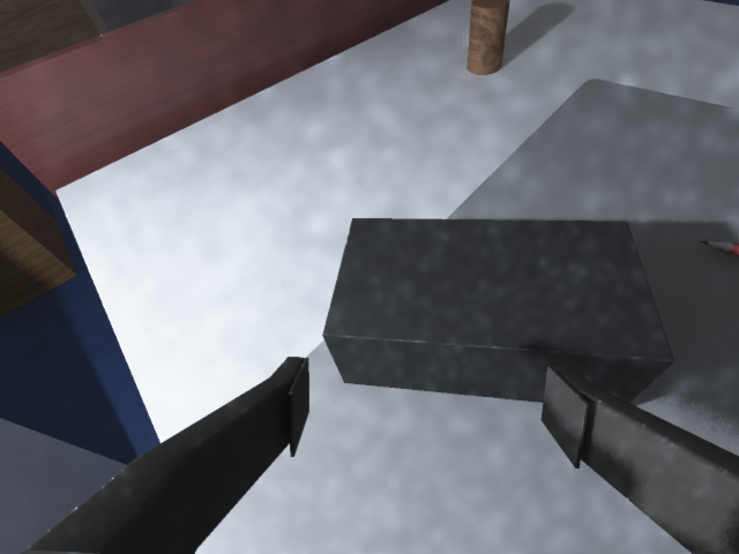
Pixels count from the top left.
The cylinder at column 486, row 36 sits four hundred seventy-four millimetres from the camera.
From where the picture was taken, the point at column 461, row 107 is about four hundred seventy millimetres away.
The box at column 493, row 307 lies at a distance from the cylinder at column 486, row 36 of about four hundred twelve millimetres.
The depth of the box at column 493, row 307 is two hundred fifteen millimetres.
